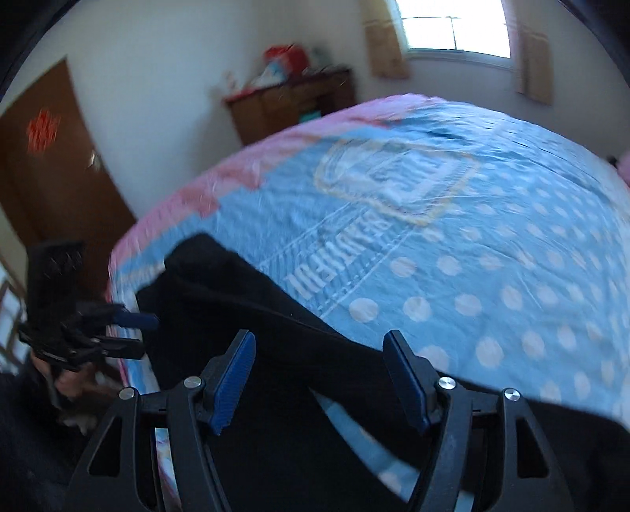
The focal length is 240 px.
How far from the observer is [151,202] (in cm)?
173.1

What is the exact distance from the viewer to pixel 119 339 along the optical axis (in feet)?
0.48

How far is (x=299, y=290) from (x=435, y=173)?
1.125 feet

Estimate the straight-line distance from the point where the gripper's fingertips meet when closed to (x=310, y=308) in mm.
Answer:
130

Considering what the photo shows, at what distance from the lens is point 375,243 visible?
30.6 cm

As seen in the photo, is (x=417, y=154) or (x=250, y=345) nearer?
(x=250, y=345)

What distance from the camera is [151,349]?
242 mm

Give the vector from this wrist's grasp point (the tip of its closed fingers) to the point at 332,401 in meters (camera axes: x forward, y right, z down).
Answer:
(0.050, 0.012, 0.070)

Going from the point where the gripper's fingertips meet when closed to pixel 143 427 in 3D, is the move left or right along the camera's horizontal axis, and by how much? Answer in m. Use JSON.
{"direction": "left", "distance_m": 0.059}

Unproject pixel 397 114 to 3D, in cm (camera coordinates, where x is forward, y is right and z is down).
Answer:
(73.6, 30.2, -58.9)

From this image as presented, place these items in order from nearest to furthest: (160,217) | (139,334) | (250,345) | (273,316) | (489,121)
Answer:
1. (250,345)
2. (273,316)
3. (139,334)
4. (160,217)
5. (489,121)

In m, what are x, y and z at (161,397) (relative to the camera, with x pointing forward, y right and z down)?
(0.063, -0.054, 0.044)

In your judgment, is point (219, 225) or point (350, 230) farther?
point (219, 225)

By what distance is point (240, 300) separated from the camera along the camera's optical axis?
252 millimetres

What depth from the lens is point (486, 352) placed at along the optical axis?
6.83 inches

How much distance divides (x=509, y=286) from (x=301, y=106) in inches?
88.91

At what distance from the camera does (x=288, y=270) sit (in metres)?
0.30

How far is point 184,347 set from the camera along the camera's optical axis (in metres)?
0.24

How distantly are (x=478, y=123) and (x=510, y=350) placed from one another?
83.4 centimetres

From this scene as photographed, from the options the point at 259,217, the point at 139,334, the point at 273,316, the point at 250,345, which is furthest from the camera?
the point at 259,217

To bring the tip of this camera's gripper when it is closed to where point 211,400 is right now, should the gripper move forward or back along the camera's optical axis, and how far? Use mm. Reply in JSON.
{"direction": "back", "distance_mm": 65}

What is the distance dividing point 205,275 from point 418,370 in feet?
0.92

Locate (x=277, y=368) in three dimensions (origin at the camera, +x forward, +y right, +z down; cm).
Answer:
(20.4, -3.6, 8.8)

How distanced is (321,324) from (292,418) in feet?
0.30

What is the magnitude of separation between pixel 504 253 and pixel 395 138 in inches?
17.65

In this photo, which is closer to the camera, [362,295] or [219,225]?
[362,295]

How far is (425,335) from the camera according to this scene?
0.676 feet
